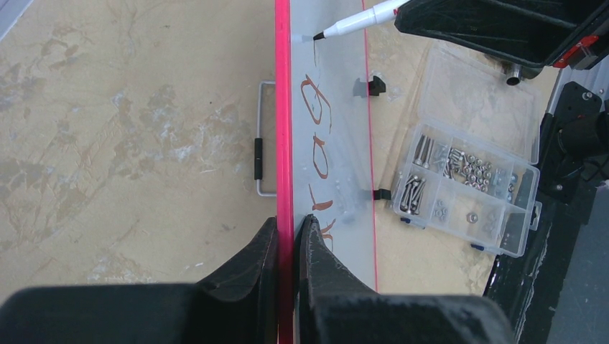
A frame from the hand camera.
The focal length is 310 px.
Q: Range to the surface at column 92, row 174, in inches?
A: 14.2 in from the camera.
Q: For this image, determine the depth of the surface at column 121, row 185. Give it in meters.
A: Approximately 0.366 m.
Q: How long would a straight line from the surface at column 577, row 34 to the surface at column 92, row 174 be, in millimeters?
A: 445 mm or so.
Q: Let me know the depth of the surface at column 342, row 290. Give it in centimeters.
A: It's roughly 7.2 cm from the lens.
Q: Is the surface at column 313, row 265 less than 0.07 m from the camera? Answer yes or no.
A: no
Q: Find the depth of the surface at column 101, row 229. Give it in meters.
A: Estimated at 0.356 m.
